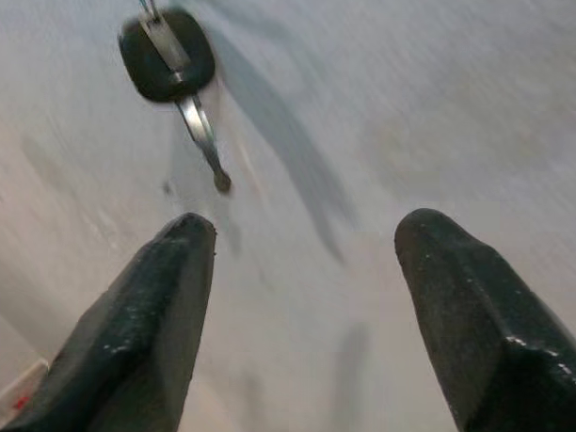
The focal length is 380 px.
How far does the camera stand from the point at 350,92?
124mm

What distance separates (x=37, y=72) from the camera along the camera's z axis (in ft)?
0.738

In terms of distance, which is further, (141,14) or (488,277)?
(141,14)

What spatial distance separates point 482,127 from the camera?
107 millimetres

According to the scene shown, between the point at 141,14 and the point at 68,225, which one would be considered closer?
the point at 141,14

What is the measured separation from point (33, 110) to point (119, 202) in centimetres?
8.4

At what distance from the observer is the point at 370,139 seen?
12.9 centimetres

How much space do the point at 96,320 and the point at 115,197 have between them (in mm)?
219

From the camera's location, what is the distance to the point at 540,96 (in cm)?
9.6

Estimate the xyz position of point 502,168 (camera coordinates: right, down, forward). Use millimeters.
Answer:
(61, -13, 108)

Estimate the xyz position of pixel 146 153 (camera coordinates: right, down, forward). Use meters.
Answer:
(-0.076, -0.034, 0.206)

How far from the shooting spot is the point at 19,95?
0.258 meters

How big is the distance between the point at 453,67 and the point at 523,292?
6.5 cm

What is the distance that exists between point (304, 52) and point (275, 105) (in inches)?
0.94

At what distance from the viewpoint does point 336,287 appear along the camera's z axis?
7.17 inches

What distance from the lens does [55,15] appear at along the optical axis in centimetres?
18.3

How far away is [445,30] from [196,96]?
96mm

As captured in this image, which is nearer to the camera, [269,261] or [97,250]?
[269,261]

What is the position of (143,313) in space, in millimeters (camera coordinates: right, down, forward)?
(-23, 16, 62)

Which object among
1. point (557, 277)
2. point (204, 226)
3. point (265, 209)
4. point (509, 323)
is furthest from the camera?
point (265, 209)

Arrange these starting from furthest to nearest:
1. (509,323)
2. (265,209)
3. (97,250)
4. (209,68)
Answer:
(97,250) > (265,209) > (209,68) > (509,323)

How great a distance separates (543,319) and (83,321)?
0.242 feet

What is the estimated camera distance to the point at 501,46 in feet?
0.307
